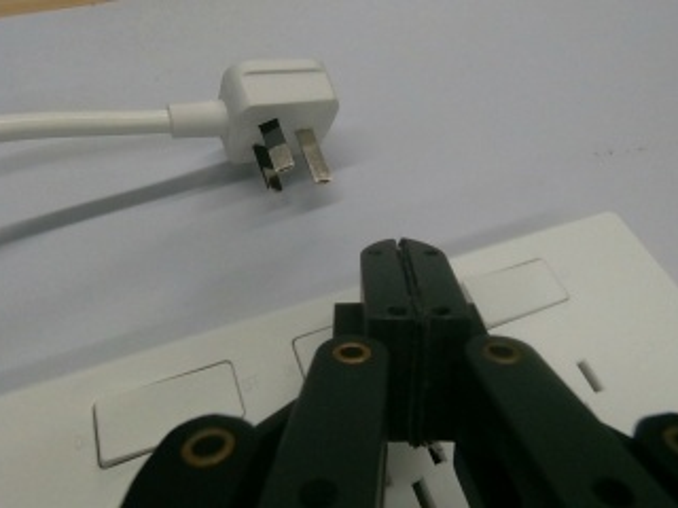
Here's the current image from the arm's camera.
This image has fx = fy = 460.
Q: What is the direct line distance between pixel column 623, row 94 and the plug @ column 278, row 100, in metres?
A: about 0.17 m
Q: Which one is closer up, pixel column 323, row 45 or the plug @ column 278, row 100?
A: the plug @ column 278, row 100
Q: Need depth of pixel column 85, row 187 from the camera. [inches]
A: about 6 in
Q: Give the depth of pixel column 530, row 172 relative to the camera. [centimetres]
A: about 18 cm
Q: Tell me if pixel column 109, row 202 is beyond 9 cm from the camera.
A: yes
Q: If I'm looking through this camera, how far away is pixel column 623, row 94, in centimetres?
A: about 21 cm
